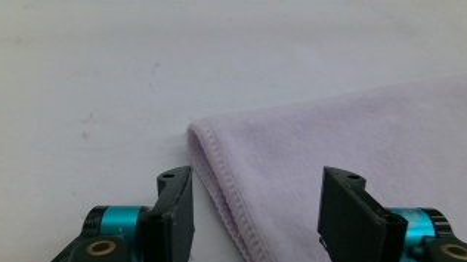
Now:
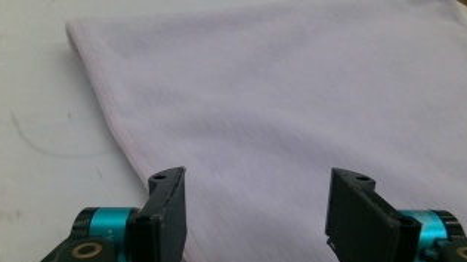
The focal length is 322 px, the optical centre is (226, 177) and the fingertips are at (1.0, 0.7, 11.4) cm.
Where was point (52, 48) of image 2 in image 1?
[163, 141]
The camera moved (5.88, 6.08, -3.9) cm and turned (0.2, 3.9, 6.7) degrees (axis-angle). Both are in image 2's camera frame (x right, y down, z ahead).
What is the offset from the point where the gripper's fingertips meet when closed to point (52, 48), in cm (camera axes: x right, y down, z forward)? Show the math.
Same point in image 1: (163, 141)
Lens distortion: small
Corrected for the turn = (163, 141) rotated by (-0.2, -3.9, -6.7) degrees = (136, 151)
Disparity in y = 151 - 48 = 103 px
Pixels from centre = 151 - 177 = -26 px
Depth = (focal length * move down - pixels from centre * move ahead) / disparity = (322 * 6.08 - (-26) * (-3.9)) / 103 = (1957.76 - 101.4) / 103 = 1856.36 / 103 = 18.0 cm
Right of the camera ≈ -9.8 cm
Down from the camera ≈ -7.4 cm
From the fingertips = (right, down, depth) - fingertips = (-9.8, -7.4, 18.0) - (1.0, 0.7, 11.4) = (-10.8, -8.1, 6.6) cm
If I closed now, would that point be between the fingertips? no
